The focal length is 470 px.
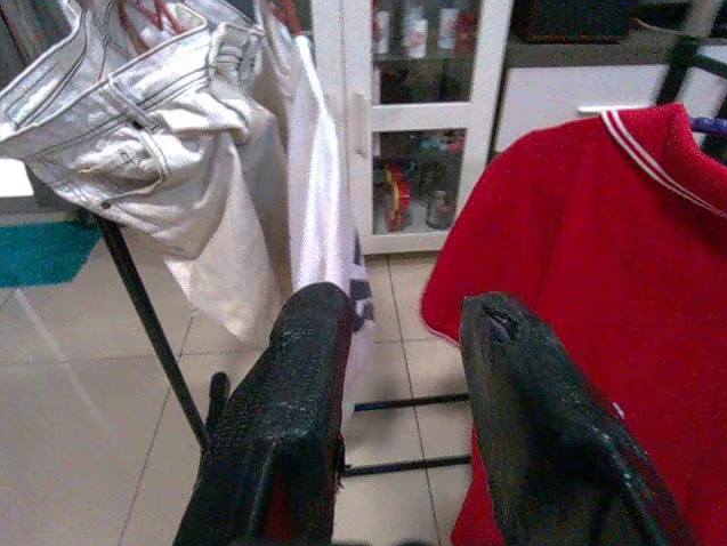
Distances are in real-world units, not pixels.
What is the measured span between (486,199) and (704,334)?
18.9 centimetres

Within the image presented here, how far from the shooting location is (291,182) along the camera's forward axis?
0.42 metres

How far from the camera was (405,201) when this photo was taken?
1.22m

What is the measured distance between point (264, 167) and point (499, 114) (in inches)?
31.17

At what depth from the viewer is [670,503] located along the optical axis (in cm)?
5.5

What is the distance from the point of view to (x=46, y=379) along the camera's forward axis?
1003 mm

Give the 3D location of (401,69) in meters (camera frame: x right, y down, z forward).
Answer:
(0.084, -0.449, 1.023)

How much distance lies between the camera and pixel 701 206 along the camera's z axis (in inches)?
10.00

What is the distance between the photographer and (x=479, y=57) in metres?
0.97

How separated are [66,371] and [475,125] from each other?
1057mm

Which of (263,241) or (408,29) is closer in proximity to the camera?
(263,241)

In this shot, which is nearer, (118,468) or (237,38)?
(237,38)

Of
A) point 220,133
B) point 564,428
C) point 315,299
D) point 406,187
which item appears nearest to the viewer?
point 564,428

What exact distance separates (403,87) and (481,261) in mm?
737

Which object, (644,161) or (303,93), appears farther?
(303,93)

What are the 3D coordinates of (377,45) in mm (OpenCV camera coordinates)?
(30, -486, 989)

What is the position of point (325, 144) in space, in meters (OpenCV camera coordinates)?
(-0.030, -0.102, 0.372)

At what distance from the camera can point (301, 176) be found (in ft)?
1.33

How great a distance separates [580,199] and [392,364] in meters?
0.76

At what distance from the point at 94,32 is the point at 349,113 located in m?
0.61

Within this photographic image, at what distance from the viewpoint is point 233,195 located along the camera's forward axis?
1.342ft

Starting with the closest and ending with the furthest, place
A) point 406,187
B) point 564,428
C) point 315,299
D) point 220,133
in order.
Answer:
point 564,428, point 315,299, point 220,133, point 406,187

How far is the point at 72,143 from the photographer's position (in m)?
0.37
